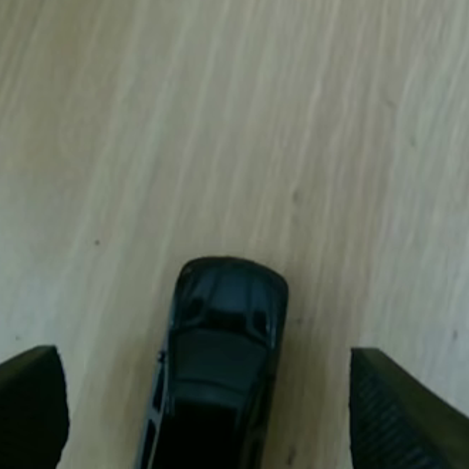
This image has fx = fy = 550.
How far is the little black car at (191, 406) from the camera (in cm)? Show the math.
Physical size ≈ 2.6 cm
Edge pixels: (149, 399), (267, 419)
Apparent size = √((267 − 149)² + (419 − 399)²) = 120 px
Depth = focal length × physical size / apparent size = 550 × 2.6 / 120 = 11.9 cm
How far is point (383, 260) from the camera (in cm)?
14.6
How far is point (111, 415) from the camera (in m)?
0.138
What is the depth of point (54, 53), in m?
0.155
